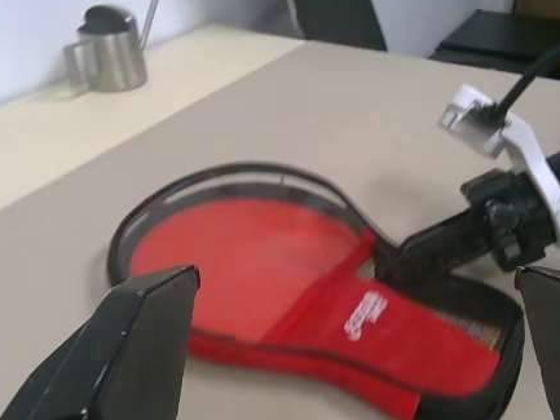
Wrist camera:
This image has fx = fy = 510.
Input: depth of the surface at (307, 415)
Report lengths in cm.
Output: 26.2
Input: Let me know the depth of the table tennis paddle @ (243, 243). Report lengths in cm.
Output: 36.1
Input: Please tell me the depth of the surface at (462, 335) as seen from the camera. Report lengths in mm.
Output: 275
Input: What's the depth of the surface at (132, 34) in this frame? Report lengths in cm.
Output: 65.9
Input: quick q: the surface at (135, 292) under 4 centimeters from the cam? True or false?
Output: False.
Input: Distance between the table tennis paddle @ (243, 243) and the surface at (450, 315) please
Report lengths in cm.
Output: 14.9
